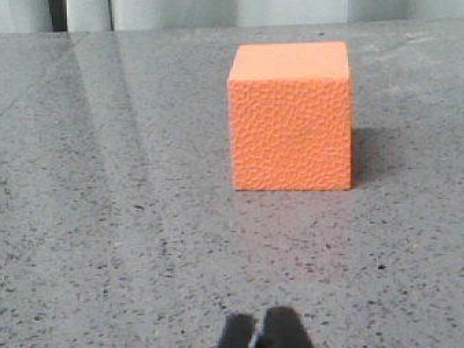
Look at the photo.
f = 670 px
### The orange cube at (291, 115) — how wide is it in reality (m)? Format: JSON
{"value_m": 0.059}

